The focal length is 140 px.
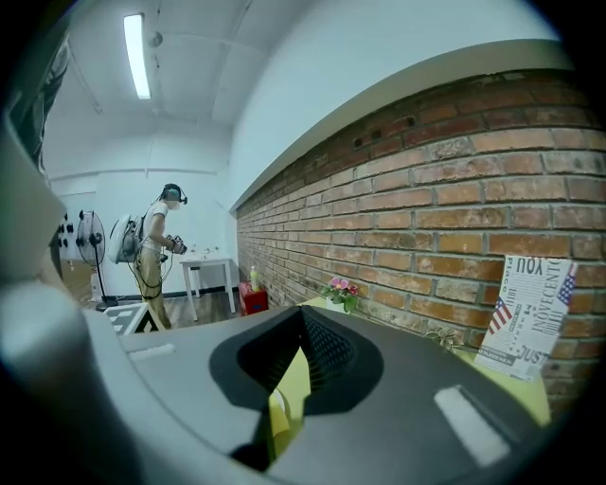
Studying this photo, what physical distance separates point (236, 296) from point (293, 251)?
181.1 cm

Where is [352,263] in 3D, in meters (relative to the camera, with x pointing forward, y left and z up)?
(0.503, -0.179, -0.090)

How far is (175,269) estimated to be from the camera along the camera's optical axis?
1.873m

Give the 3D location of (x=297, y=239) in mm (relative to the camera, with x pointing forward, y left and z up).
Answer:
(790, 33, 1)

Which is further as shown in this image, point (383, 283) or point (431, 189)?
point (383, 283)

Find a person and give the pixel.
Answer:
(156, 250)

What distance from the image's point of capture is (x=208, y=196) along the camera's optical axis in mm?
2153

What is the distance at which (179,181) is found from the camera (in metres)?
1.853

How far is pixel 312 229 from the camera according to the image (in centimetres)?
68.0

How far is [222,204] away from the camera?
7.481ft

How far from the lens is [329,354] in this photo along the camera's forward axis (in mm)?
72

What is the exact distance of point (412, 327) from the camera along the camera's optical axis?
32.0 centimetres

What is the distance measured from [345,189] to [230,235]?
2331 mm

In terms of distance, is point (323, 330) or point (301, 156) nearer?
point (323, 330)

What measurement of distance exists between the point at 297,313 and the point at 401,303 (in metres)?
0.415

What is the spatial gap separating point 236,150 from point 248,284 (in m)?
1.749

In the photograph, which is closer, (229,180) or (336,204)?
(336,204)

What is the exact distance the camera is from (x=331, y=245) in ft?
1.921
